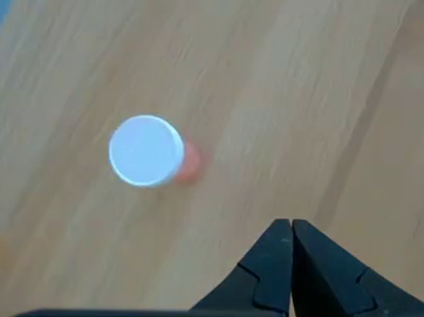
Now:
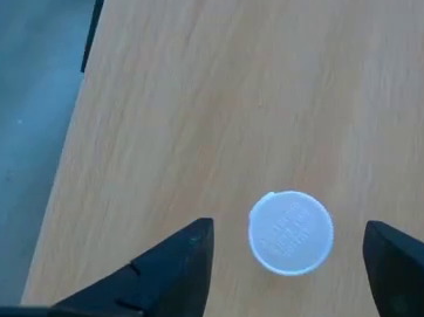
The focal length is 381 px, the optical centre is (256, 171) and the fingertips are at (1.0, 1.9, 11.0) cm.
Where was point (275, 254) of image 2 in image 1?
[128, 167]
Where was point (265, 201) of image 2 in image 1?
[128, 123]
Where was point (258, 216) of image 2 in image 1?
[120, 134]
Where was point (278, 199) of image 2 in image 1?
[137, 121]
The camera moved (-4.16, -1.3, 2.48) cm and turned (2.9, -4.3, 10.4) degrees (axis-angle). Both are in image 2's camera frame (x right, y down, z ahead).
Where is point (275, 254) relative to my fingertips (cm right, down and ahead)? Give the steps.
Same point in image 1: (128, 167)
Lens distortion: small
Corrected for the turn = (128, 167) rotated by (-2.9, 4.3, -10.4) degrees = (162, 206)
Shift in x = 162 - 275 = -113 px
Pixels from centre = 162 - 256 = -94 px
Depth = (focal length * move right - pixels from centre * move ahead) / shift = (381 * (-4.16) - (-94) * 2.48) / (-113) = (-1584.96 - (-233.12)) / (-113) = -1351.84 / (-113) = 12.0 cm
Right of the camera = (x - centre x) * depth / focal length = (275 - 256) * 12.0 / 381 = 0.6 cm
Down from the camera = (y - centre y) * depth / focal length = (254 - 171) * 12.0 / 381 = 2.6 cm
Offset = (right, down, depth) - fingertips = (0.6, 2.6, 12.0) - (1.0, 1.9, 11.0) = (-0.4, 0.7, 1.0) cm
Between the fingers? maybe
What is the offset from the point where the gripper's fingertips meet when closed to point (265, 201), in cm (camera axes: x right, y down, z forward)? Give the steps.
Same point in image 1: (128, 123)
Lens distortion: small
Corrected for the turn = (128, 123) rotated by (-2.9, 4.3, -10.4) degrees = (155, 164)
Shift in x = 155 - 265 = -110 px
Pixels from centre = 155 - 256 = -101 px
Depth = (focal length * move right - pixels from centre * move ahead) / shift = (381 * (-4.16) - (-101) * 2.48) / (-110) = (-1584.96 - (-250.48)) / (-110) = -1334.48 / (-110) = 12.1 cm
Right of the camera = (x - centre x) * depth / focal length = (265 - 256) * 12.1 / 381 = 0.3 cm
Down from the camera = (y - centre y) * depth / focal length = (201 - 171) * 12.1 / 381 = 1.0 cm
Offset = (right, down, depth) - fingertips = (0.3, 1.0, 12.1) - (1.0, 1.9, 11.0) = (-0.7, -0.9, 1.1) cm
Between the fingers? maybe
